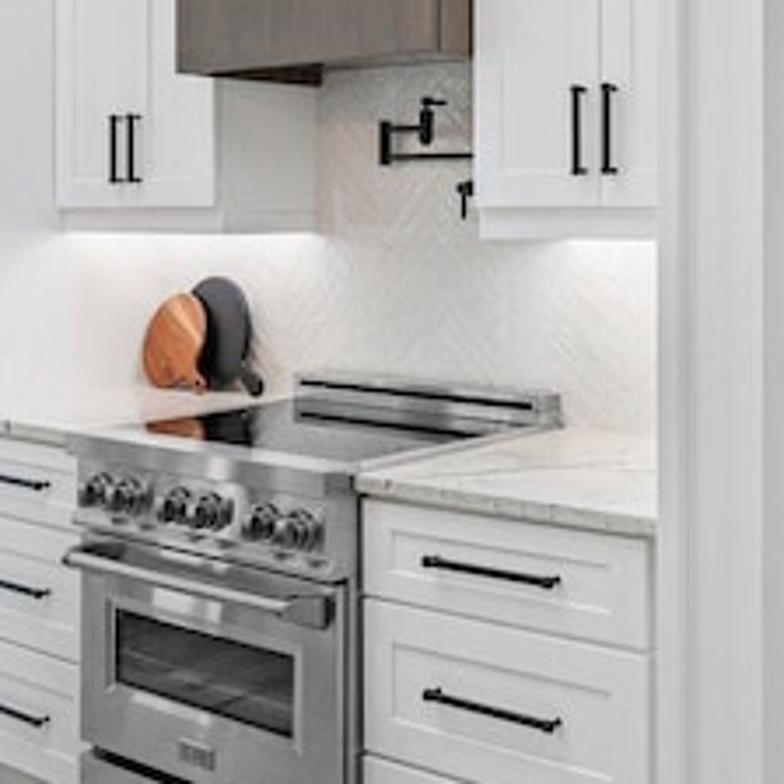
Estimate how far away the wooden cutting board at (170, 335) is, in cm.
367.2
